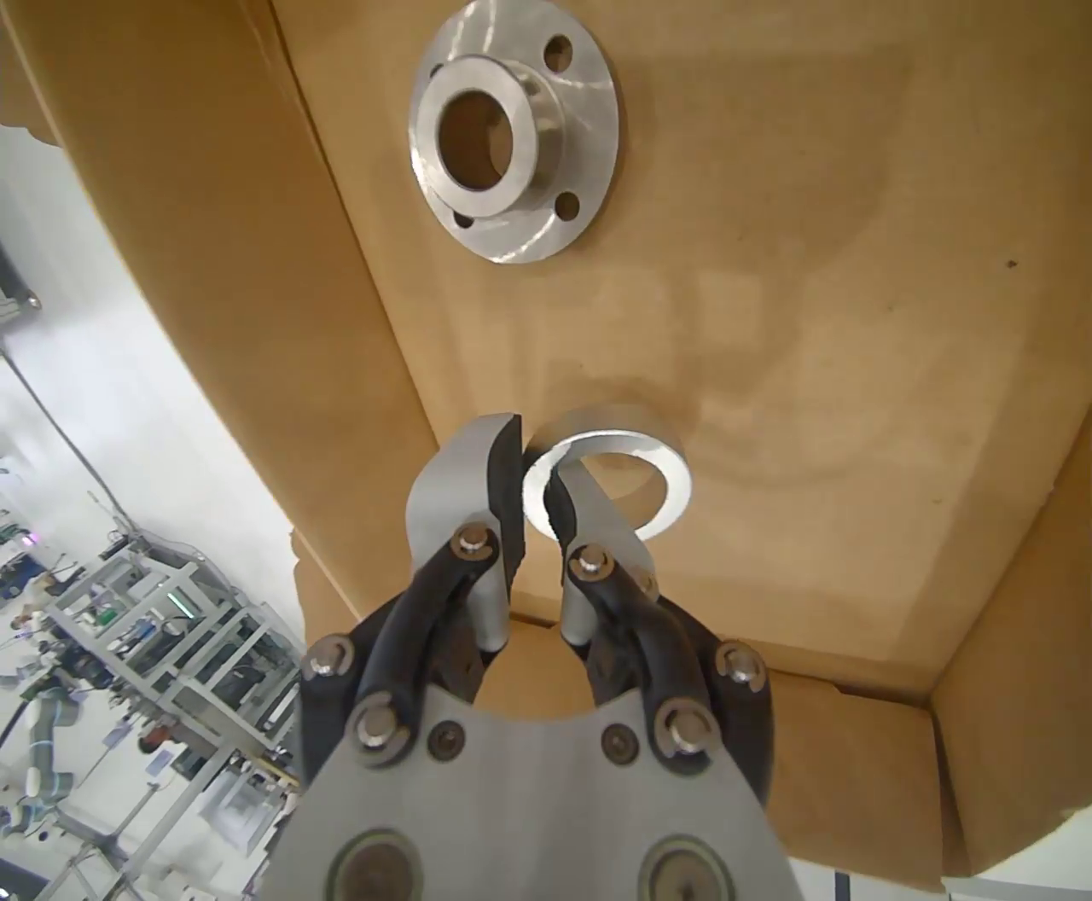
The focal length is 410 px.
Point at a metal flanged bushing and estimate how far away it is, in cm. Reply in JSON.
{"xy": [514, 107], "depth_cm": 8.0}
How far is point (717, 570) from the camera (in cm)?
15.9
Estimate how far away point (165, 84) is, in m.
0.09
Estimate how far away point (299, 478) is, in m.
0.14
